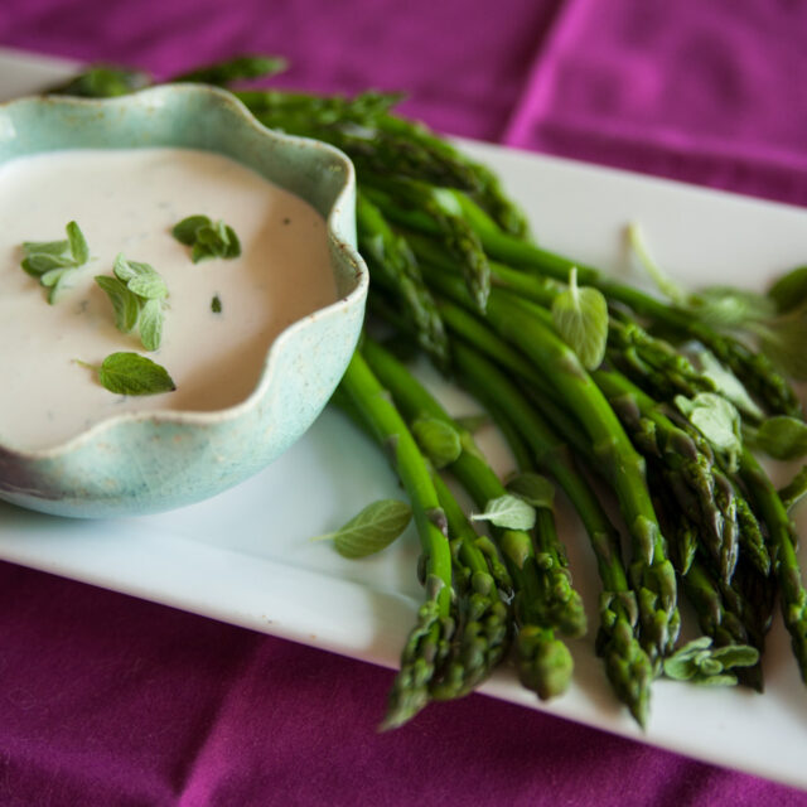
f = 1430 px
> What's the depth of the asparagus spear seen at <618, 291> in this frame? Roughly is fine.
roughly 363 mm
> Depth of the herb leaf on plate seen at <371, 528> from the viewer? Roughly is fine.
roughly 318 mm
> Is it pixel <439, 653> or the green herb leaf seen at <583, 322> that's closer to the camera?
pixel <439, 653>
> Please determine how far apart the green herb leaf seen at <583, 322> and the herb leaf on plate seen at <371, 528> are. Roughly is fine.
roughly 70 mm
> Less than 800 mm between the lens and pixel <10, 597>?
yes
> Work out how far the herb leaf on sauce seen at <131, 375> is from the camera's viewpoint. Roughly is fine.
roughly 292 mm
> What's the depth of pixel <797, 434> in this frame? Roughly is fine.
roughly 332 mm
> How far away does pixel <585, 507> sit from the point where this was shot? Roughly is fine.
roughly 318 mm
